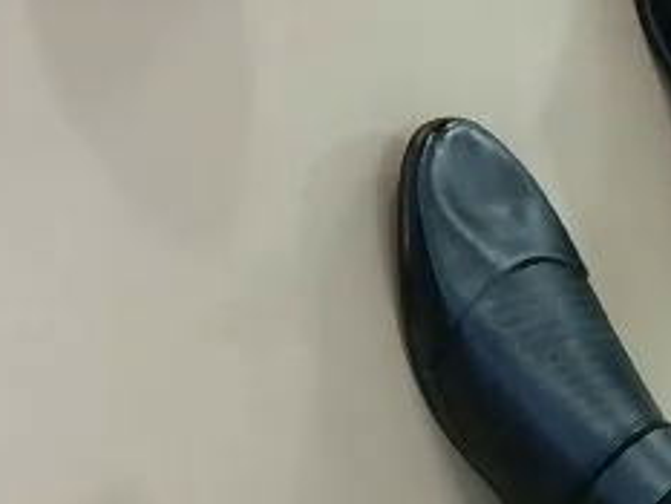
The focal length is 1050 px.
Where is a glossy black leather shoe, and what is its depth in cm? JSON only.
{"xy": [620, 502], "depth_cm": 36.9}
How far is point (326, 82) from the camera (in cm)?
38.3
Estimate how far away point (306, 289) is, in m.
0.382
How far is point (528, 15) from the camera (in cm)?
44.4
